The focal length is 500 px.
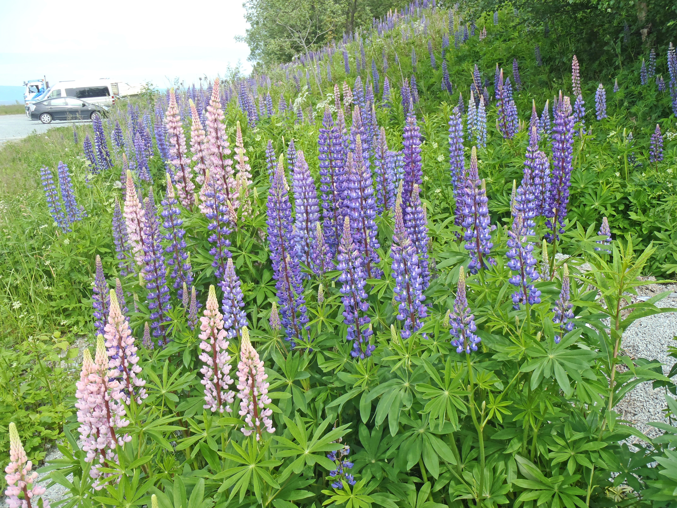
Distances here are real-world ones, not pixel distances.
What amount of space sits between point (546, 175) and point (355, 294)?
2254mm

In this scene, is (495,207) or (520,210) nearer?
(520,210)

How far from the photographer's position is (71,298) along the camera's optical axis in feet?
19.3

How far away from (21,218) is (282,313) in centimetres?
610

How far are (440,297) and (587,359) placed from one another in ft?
3.21

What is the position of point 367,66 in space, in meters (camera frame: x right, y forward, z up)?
(0.74, 12.69, 4.74)

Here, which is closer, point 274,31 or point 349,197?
point 349,197

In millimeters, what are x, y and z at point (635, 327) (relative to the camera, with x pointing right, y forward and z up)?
(2546, 4301, -630)

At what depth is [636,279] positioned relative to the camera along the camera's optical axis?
12.9 feet

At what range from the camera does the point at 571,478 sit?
94.5 inches

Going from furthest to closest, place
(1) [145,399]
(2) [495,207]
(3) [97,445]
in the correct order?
(2) [495,207] > (1) [145,399] > (3) [97,445]

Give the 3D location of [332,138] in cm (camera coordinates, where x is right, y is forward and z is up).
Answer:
(-5, 418, 96)

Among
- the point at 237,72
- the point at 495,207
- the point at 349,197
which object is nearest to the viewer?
the point at 349,197

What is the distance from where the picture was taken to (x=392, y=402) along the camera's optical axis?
95.0 inches

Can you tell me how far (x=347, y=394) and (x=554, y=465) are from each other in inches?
45.4

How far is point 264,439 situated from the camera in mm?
2451

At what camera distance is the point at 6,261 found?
6539 millimetres

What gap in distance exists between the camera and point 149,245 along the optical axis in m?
3.88

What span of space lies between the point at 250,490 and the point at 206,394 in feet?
1.71

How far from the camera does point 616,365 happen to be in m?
2.90

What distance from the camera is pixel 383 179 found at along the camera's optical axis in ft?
14.1

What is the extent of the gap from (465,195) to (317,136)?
12.7ft

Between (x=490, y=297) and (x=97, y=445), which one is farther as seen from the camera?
(x=490, y=297)
